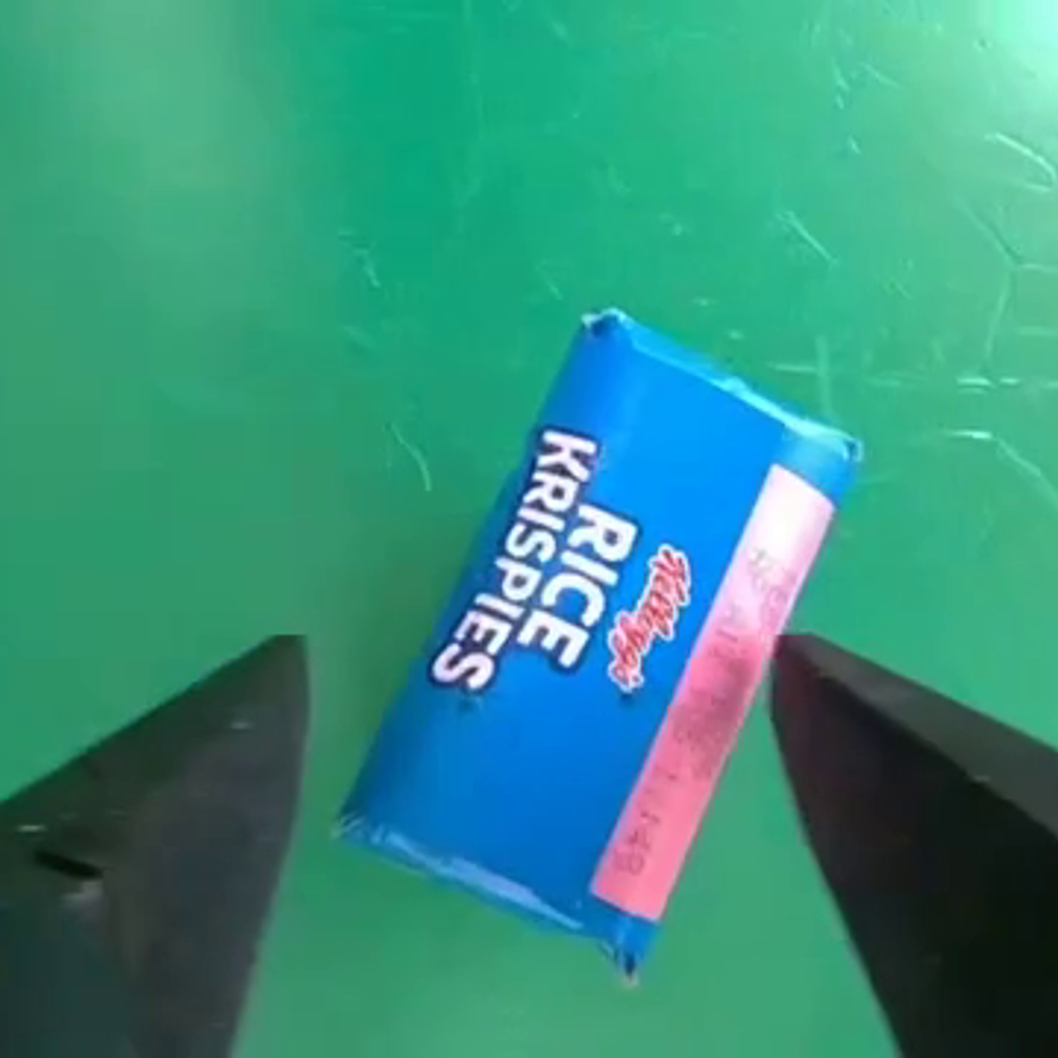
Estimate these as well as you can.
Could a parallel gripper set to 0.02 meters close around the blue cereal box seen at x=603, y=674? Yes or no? no
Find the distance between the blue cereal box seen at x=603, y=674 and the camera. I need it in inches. Its depth is about 4.3 inches.
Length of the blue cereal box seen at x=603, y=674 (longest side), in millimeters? Somewhere around 67 millimeters.
